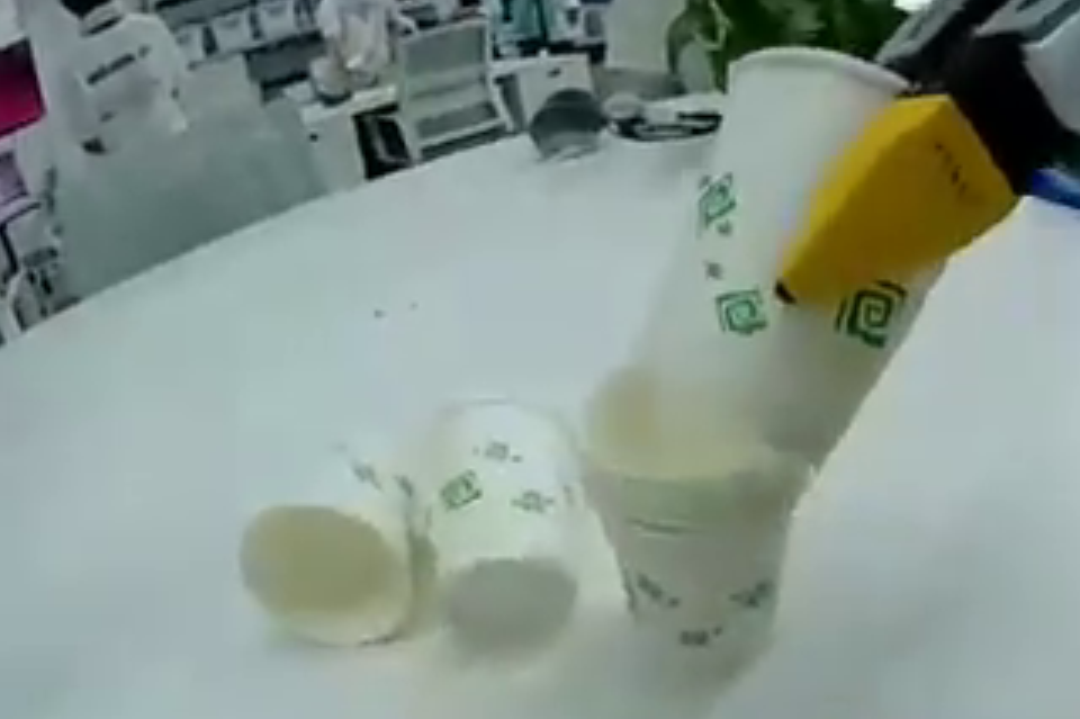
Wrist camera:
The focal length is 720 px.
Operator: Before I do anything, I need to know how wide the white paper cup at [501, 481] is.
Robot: The white paper cup at [501, 481] is roughly 6.0 centimeters across.
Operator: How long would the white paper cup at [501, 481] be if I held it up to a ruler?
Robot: End to end, the white paper cup at [501, 481] spans about 10.3 centimeters.
